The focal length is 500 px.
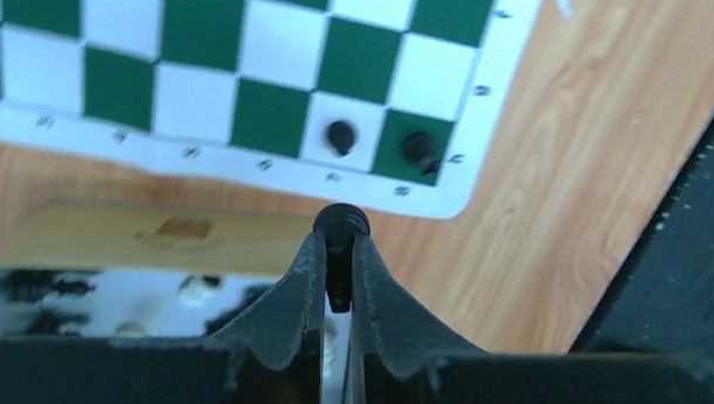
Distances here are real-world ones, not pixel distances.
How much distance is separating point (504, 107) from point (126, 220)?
201 millimetres

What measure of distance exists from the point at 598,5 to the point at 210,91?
0.620 feet

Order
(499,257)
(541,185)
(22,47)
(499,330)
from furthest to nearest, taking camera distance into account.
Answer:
(499,330) → (499,257) → (541,185) → (22,47)

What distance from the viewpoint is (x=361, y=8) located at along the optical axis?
229 mm

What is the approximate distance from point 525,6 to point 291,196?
5.86 inches

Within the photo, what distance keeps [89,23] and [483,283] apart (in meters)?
0.25

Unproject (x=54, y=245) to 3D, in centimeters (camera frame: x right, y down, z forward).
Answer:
(-14.0, 2.0, 22.8)

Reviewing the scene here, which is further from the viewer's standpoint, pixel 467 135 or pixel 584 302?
pixel 584 302

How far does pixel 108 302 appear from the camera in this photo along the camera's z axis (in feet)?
0.95

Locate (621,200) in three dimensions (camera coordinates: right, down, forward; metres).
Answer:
(0.148, -0.001, 0.284)

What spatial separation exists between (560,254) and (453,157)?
0.306 ft

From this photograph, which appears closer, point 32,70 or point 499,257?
point 32,70

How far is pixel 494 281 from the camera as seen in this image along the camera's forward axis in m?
0.30

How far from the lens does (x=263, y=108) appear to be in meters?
0.25

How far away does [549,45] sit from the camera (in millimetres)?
242

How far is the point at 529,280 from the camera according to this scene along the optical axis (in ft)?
1.00

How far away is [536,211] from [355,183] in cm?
10.3

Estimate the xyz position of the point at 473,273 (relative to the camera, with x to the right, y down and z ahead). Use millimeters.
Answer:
(69, 42, 301)

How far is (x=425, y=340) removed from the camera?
0.250 feet

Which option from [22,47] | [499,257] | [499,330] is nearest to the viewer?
[22,47]

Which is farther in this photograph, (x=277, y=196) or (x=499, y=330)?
(x=499, y=330)

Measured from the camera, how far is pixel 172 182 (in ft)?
0.86

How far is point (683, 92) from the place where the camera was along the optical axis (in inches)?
10.09
